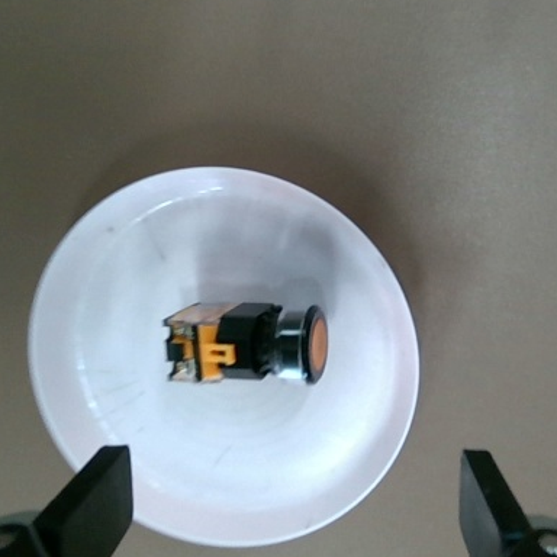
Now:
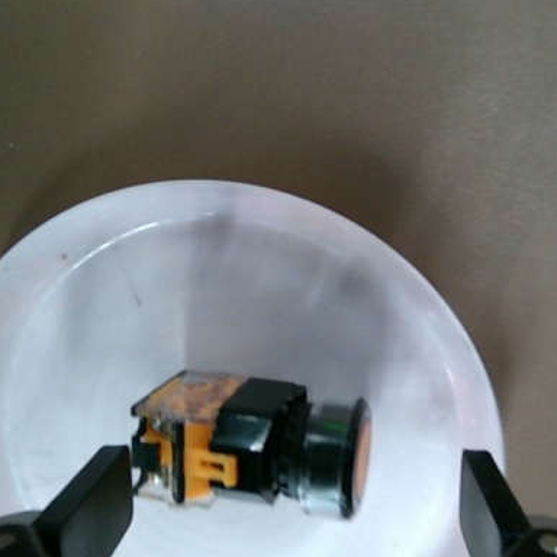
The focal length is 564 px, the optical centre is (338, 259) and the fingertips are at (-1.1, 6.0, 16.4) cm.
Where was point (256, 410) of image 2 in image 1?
[245, 317]
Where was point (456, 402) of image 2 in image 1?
[385, 308]
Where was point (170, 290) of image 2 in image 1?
[184, 247]
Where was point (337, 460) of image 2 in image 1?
[297, 343]
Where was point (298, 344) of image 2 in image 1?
[273, 277]
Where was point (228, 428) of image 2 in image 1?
[227, 328]
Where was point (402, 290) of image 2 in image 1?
[341, 235]
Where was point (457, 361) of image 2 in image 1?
[383, 281]
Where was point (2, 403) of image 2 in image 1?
[74, 338]
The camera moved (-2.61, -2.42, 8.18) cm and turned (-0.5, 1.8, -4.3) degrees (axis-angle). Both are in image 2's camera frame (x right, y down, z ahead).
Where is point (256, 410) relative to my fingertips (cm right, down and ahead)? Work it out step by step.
Same point in image 1: (245, 317)
Lens distortion: small
Without the rotation = (245, 317) rotated by (0.5, -1.8, 4.3) degrees = (223, 305)
Disparity in y = 305 - 410 = -105 px
Pixels from centre = 305 - 259 = 46 px
Depth = (focal length · move down - pixels from centre · move ahead) / disparity = (564 · (-2.42) - 46 · 8.18) / (-105) = (-1364.88 - 376.28) / (-105) = -1741.16 / (-105) = 16.6 cm
Right of the camera = (x - centre x) · depth / focal length = (256 - 338) · 16.6 / 564 = -2.4 cm
Down from the camera = (y - centre y) · depth / focal length = (410 - 259) · 16.6 / 564 = 4.4 cm
From the fingertips = (right, down, depth) - fingertips = (-2.4, 4.4, 16.6) - (-1.1, 6.0, 16.4) = (-1.3, -1.6, 0.2) cm
Between the fingers? maybe
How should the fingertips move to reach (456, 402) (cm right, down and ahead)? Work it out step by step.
Same point in image 1: (385, 308)
Lens distortion: small
Without the rotation = (385, 308) rotated by (0.5, -1.8, 4.3) degrees = (364, 306)
Disparity in y = 306 - 402 = -96 px
Pixels from centre = 306 - 259 = 47 px
Depth = (focal length · move down - pixels from centre · move ahead) / disparity = (564 · (-2.42) - 47 · 8.18) / (-96) = (-1364.88 - 384.46) / (-96) = -1749.34 / (-96) = 18.2 cm
Right of the camera = (x - centre x) · depth / focal length = (456 - 338) · 18.2 / 564 = 3.8 cm
Down from the camera = (y - centre y) · depth / focal length = (402 - 259) · 18.2 / 564 = 4.6 cm
From the fingertips = (right, down, depth) - fingertips = (3.8, 4.6, 18.2) - (-1.1, 6.0, 16.4) = (4.9, -1.4, 1.8) cm
Between the fingers? no
